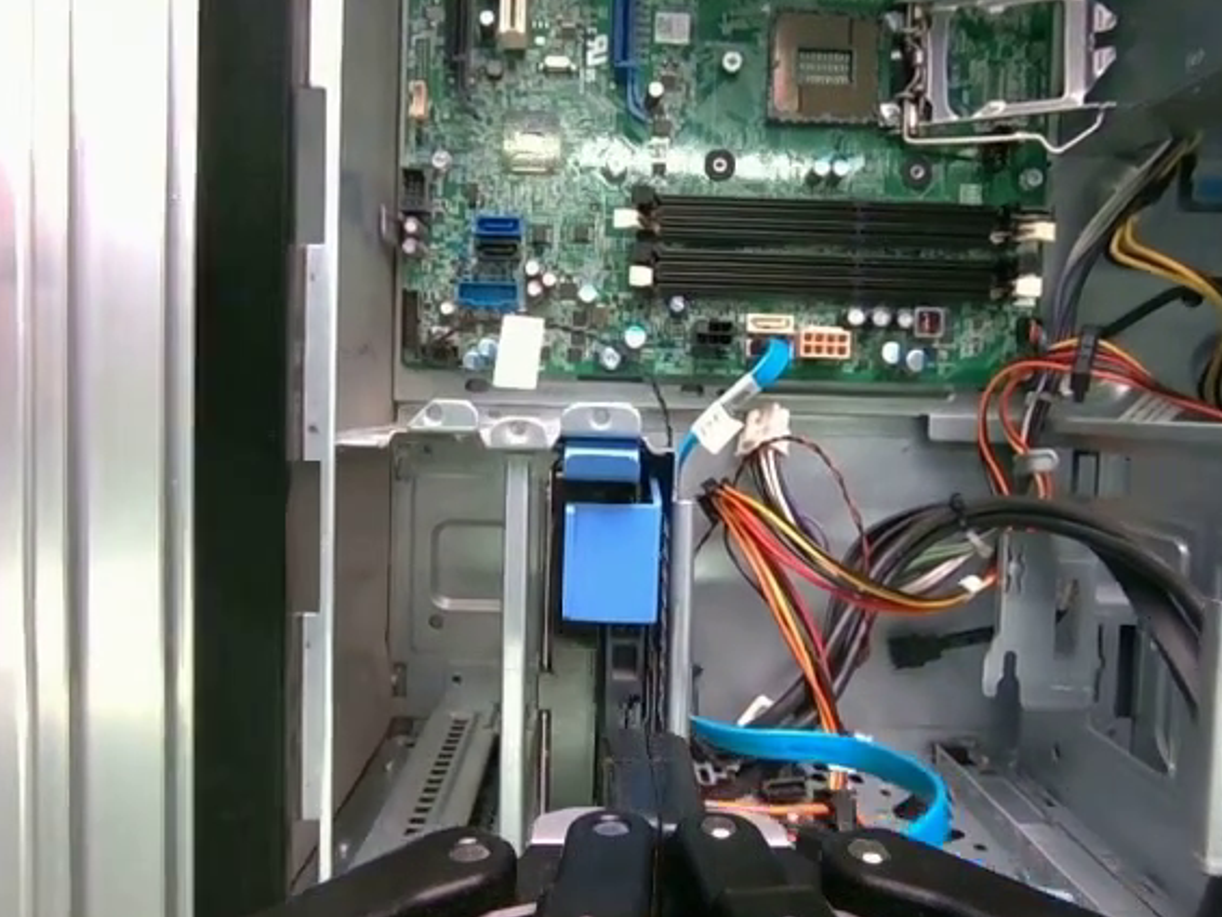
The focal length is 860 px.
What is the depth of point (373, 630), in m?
0.312
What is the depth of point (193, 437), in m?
0.172
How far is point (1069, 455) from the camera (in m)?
0.331
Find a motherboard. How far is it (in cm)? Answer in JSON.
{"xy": [662, 165], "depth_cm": 32.4}
